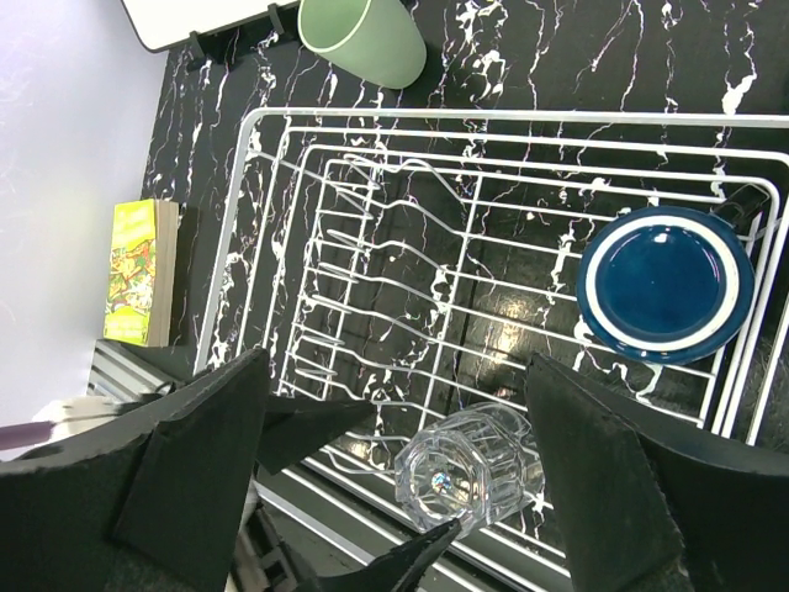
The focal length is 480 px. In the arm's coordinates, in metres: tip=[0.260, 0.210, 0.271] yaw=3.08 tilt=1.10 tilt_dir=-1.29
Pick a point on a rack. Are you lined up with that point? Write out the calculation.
Rack: pixel (371, 302)
Where the gripper would land, going straight down: (588, 361)
Gap right in the picture ≈ -0.198 m
Gap up in the picture ≈ 0.060 m
Picture right, in the arm's axes = (cos(yaw), sin(yaw)) = (cos(3.08), sin(3.08)) = (-0.998, 0.062)
Picture up, in the arm's axes = (-sin(yaw), cos(yaw)) = (-0.062, -0.998)
Move = gap right × picture right + gap up × picture up = -0.198 × (-0.998, 0.062) + 0.060 × (-0.062, -0.998) = (0.194, -0.072) m
New position = tip + move = (0.260, 0.210) + (0.194, -0.072) = (0.454, 0.138) m
Distance to move = √(0.194² + (-0.072)²) = 0.207 m
Lined up (within 0.02 m)? 0.207 ≥ 0.02, so no
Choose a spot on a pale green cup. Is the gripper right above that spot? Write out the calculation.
Pale green cup: pixel (371, 37)
Where the gripper would land, going straight down: (588, 361)
Gap right in the picture ≈ -0.126 m
Gap up in the picture ≈ 0.256 m
Picture right, in the arm's axes = (cos(yaw), sin(yaw)) = (cos(3.08), sin(3.08)) = (-0.998, 0.062)
Picture up, in the arm's axes = (-sin(yaw), cos(yaw)) = (-0.062, -0.998)
Move = gap right × picture right + gap up × picture up = -0.126 × (-0.998, 0.062) + 0.256 × (-0.062, -0.998) = (0.110, -0.263) m
New position = tip + move = (0.260, 0.210) + (0.110, -0.263) = (0.370, -0.053) m
Distance to move = √(0.110² + (-0.263)²) = 0.285 m
Lined up (within 0.02 m)? 0.285 ≥ 0.02, so no
